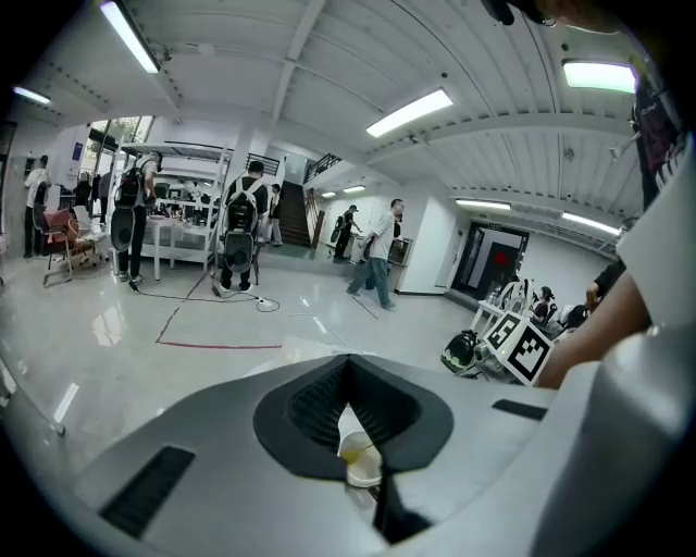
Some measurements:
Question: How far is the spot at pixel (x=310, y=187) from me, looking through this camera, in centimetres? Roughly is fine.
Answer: around 539 cm

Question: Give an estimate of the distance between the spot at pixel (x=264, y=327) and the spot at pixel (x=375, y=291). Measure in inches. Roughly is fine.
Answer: around 101 in

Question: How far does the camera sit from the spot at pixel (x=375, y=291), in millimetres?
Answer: around 3567 mm

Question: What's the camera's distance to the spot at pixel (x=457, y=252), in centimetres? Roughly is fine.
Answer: around 453 cm

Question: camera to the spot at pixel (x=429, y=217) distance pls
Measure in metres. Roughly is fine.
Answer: around 3.40 m

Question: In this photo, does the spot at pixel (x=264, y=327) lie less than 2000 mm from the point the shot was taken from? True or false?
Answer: true

